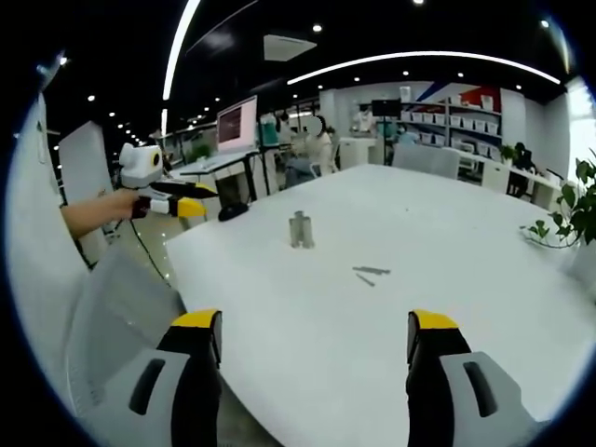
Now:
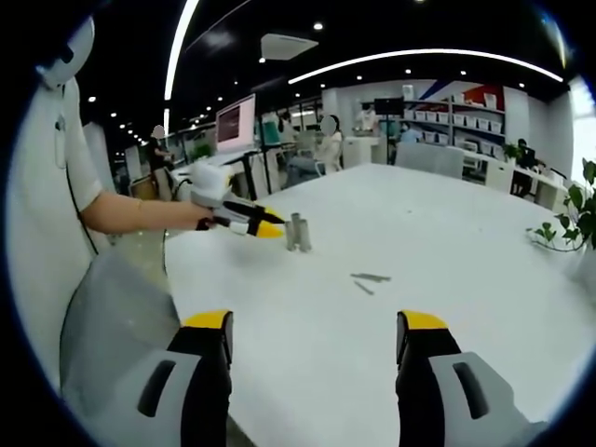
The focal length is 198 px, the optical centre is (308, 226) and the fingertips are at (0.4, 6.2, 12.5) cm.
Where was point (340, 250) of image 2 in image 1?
[341, 246]
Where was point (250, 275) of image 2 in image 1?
[255, 270]
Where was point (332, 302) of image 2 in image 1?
[336, 294]
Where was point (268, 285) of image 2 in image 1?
[273, 279]
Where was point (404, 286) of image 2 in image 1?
[404, 280]
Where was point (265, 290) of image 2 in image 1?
[270, 283]
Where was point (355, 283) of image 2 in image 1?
[357, 276]
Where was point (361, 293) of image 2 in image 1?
[363, 286]
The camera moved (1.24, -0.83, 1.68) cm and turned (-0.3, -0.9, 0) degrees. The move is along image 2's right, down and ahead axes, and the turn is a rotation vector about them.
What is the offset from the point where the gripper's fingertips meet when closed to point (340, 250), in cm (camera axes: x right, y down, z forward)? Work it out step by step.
In image 1: (341, 246)
Lens distortion: small
With the camera's turn undone = (341, 246) rotated by (0.3, 0.9, 0) degrees = (344, 245)
Disparity in y = 245 - 250 = -5 px, too small to triangulate
Estimated depth ≈ 38.7 cm
Right of the camera ≈ 6.4 cm
Down from the camera ≈ 4.9 cm
Offset = (right, down, depth) - fingertips = (6.4, 4.9, 38.7) - (0.4, 6.2, 12.5) = (6.0, -1.3, 26.2) cm
Would closing now pinch that exact spot? no
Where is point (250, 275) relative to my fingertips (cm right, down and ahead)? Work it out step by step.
In image 1: (255, 270)
Lens distortion: small
With the camera's turn undone = (255, 270) rotated by (0.3, 0.9, 0) degrees = (258, 269)
Disparity in x = 258 - 250 = 8 px, too small to triangulate
Estimated depth ≈ 34.4 cm
Right of the camera ≈ -10.5 cm
Down from the camera ≈ 9.0 cm
Offset = (right, down, depth) - fingertips = (-10.5, 9.0, 34.4) - (0.4, 6.2, 12.5) = (-10.9, 2.8, 21.9) cm
Would closing now pinch that exact spot? no
